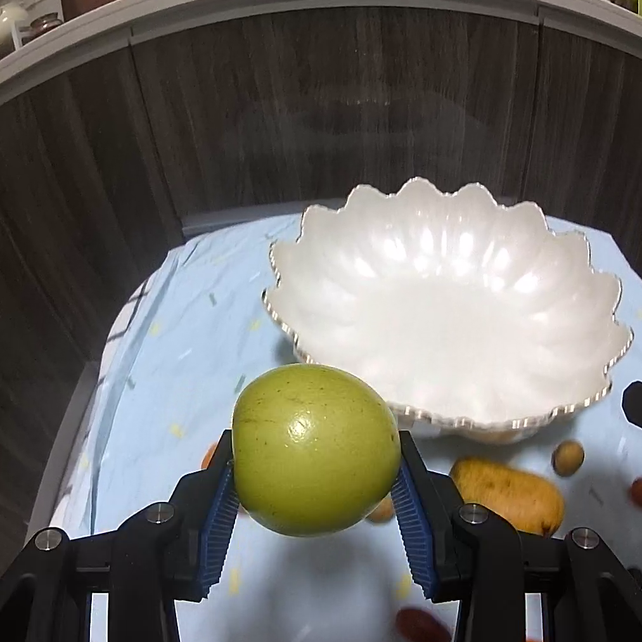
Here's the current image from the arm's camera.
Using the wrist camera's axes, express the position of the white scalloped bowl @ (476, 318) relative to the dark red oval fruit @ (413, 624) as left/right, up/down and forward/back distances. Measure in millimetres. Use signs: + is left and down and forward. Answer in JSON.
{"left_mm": -88, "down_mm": -164, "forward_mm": 158}
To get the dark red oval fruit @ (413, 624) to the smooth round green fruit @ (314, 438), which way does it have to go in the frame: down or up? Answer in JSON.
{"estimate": "up"}
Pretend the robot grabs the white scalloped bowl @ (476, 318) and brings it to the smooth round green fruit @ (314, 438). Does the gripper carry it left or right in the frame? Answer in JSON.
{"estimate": "left"}
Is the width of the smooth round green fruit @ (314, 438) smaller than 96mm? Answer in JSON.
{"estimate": true}
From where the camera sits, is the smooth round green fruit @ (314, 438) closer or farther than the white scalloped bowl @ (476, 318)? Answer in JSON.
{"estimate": "closer"}
